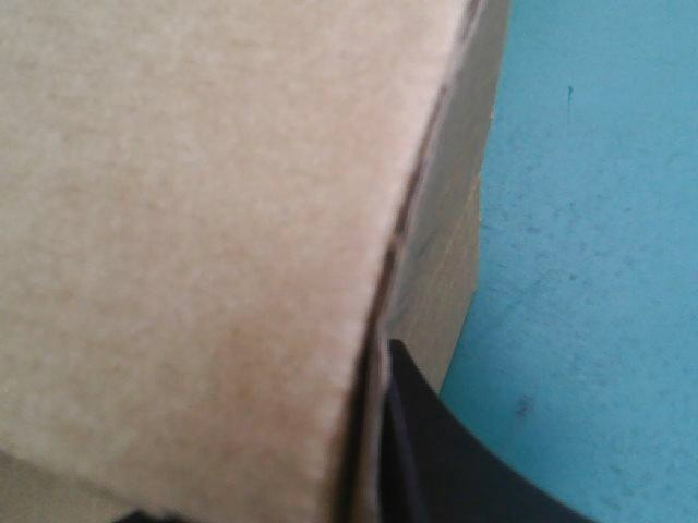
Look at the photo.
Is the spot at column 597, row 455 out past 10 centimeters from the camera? yes
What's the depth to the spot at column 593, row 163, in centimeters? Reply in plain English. The distance between the lens and the spot at column 593, row 163 is 23.4 centimeters.
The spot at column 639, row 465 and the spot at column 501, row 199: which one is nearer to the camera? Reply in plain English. Comparing the spot at column 639, row 465 with the spot at column 501, row 199, the nearer to the camera is the spot at column 639, row 465.
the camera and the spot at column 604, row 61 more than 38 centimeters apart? no
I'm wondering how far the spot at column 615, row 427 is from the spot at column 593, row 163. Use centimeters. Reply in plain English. From the spot at column 593, row 163 to the spot at column 615, row 427 it is 10.8 centimeters.
